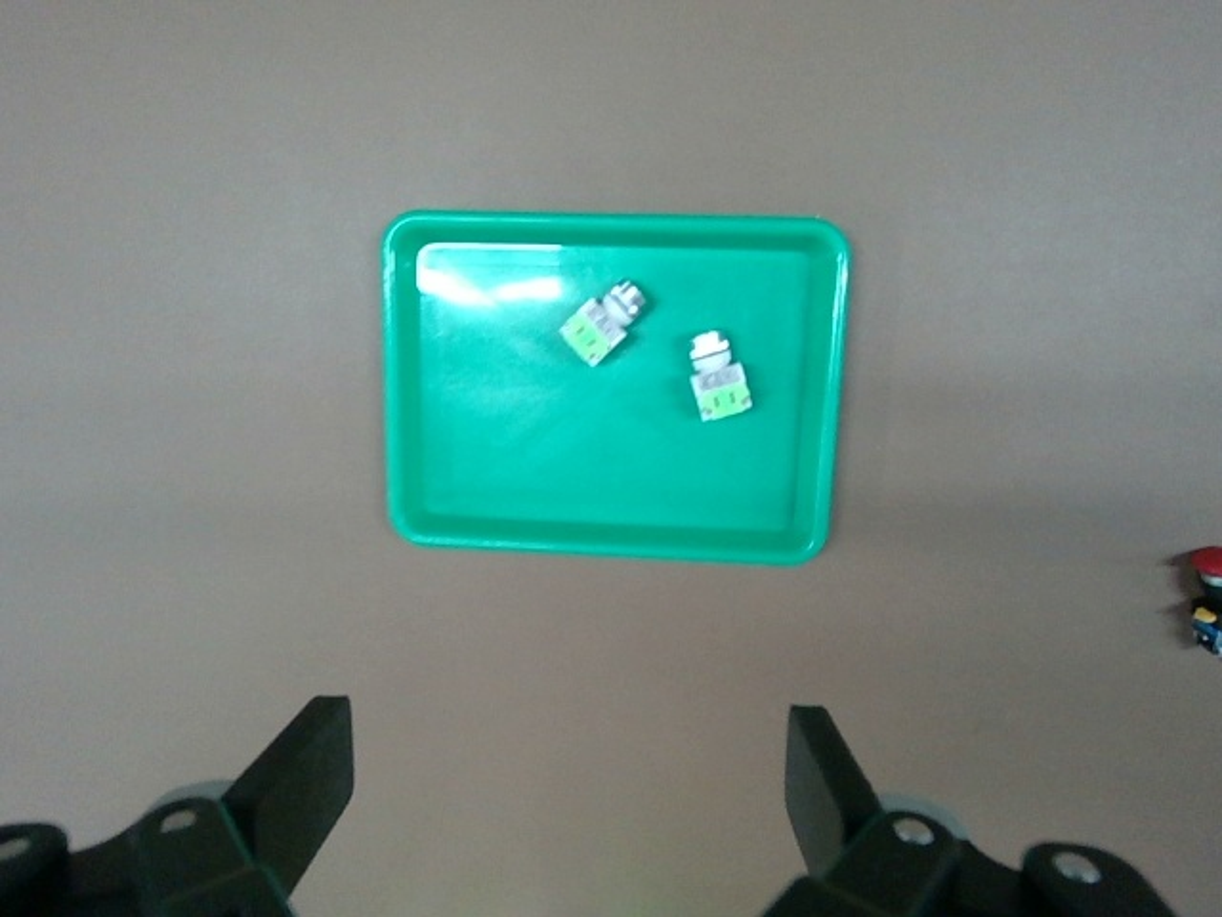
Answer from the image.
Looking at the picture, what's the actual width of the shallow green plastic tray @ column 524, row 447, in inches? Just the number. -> 13.3
